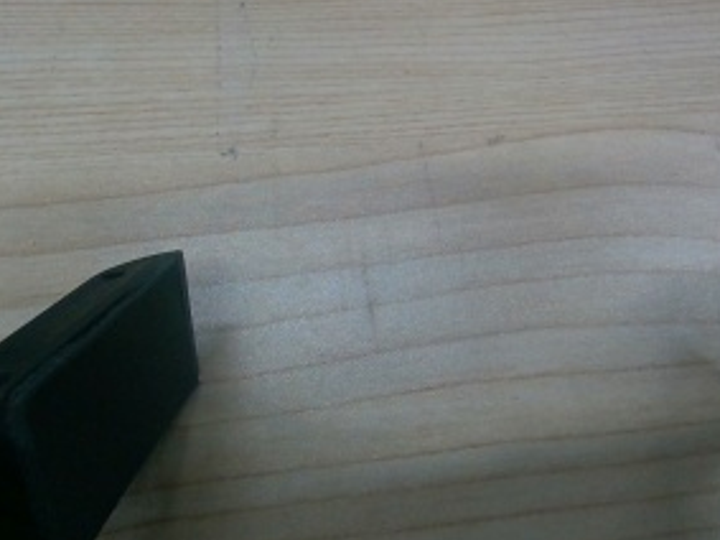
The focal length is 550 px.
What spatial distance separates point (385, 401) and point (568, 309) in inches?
1.50

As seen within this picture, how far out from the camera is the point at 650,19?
0.128 metres

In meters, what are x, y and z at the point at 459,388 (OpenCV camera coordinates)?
(0.018, 0.021, 0.097)

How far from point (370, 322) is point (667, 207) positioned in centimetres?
6.5

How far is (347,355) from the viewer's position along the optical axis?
102mm

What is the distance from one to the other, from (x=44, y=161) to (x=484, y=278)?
0.319ft

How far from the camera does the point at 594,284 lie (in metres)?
0.102

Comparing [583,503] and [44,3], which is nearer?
[583,503]

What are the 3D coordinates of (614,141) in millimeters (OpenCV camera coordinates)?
(55, -28, 115)

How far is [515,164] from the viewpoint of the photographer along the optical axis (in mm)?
115

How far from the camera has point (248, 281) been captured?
0.358ft

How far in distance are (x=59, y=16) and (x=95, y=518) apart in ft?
0.411

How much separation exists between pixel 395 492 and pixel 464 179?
6.2cm

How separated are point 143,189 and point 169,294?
46 mm

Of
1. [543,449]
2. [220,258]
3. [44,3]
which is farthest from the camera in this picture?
[44,3]

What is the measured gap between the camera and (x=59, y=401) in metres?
0.064

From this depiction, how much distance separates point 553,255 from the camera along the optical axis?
10.5 centimetres

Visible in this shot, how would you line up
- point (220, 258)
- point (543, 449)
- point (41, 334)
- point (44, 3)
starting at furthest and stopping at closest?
point (44, 3), point (220, 258), point (543, 449), point (41, 334)

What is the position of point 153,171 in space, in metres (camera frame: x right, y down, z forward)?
(-0.043, -0.021, 0.121)

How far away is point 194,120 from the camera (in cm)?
12.6

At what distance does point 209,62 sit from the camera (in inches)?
5.23

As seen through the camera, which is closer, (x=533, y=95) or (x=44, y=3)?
(x=533, y=95)
